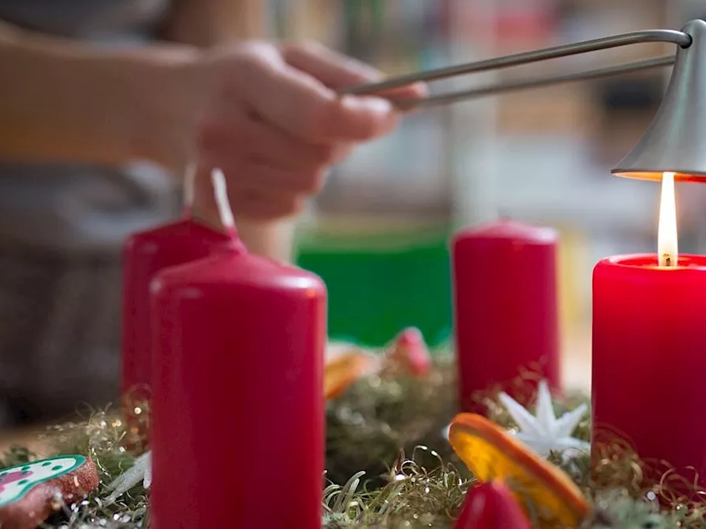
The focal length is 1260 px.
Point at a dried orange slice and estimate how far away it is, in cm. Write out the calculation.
Pixel: (518, 470)
Endpoints: (452, 421), (584, 519)
Apparent size = √((584 - 452)² + (519 - 421)²) = 164 px
Physical size ≈ 5.0 cm
Depth = focal length × physical size / apparent size = 1260 × 5.0 / 164 = 38.4 cm
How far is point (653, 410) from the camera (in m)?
0.412
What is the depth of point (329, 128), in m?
0.550
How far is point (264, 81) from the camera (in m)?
0.547
